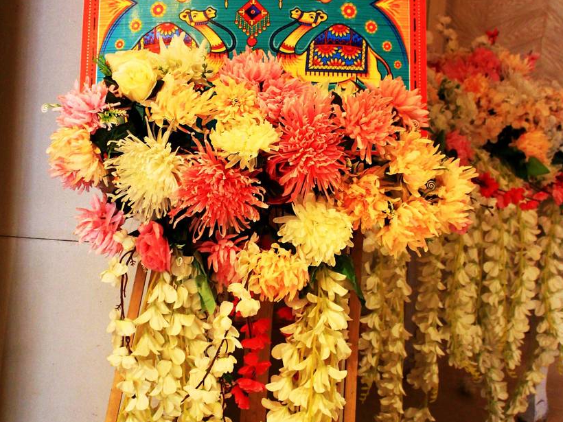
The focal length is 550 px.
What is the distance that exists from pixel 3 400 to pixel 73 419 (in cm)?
23

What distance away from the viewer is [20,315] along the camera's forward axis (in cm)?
162

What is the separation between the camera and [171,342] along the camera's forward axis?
97 cm

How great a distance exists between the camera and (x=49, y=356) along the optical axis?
63.4 inches

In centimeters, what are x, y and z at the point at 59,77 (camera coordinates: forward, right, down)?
(157, -64, -38)

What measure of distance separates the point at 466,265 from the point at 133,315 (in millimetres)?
1043

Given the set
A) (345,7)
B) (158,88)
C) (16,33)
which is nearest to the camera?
(158,88)

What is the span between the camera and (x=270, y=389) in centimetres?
97

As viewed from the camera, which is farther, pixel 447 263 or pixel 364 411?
pixel 364 411

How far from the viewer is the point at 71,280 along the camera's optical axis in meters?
1.60

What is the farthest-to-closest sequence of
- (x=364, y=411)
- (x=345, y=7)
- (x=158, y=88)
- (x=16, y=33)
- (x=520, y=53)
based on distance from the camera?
1. (x=520, y=53)
2. (x=364, y=411)
3. (x=16, y=33)
4. (x=345, y=7)
5. (x=158, y=88)

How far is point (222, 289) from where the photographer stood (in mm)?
1038

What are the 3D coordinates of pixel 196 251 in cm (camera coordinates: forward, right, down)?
(99, -16, 7)

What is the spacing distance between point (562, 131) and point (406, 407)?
3.94 feet

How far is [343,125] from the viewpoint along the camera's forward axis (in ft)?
3.08

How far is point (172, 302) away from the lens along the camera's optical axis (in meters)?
0.99

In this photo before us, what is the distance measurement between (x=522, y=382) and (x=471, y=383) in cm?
54

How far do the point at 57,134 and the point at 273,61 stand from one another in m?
0.40

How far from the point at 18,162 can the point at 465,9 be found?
6.74ft

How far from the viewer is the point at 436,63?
1862 millimetres

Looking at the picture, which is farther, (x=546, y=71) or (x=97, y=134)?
(x=546, y=71)

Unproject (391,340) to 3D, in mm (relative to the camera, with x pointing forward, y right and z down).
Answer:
(1452, 289, 341)
